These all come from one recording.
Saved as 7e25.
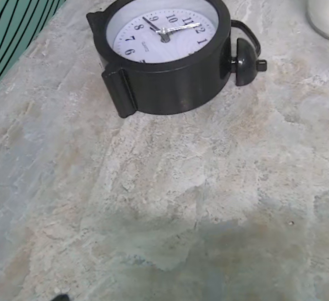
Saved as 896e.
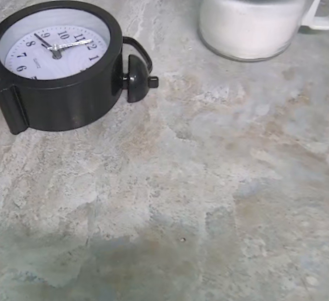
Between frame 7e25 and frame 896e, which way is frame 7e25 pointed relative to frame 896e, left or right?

left

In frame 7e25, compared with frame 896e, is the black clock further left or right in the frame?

right

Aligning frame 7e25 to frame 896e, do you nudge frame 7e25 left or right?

left

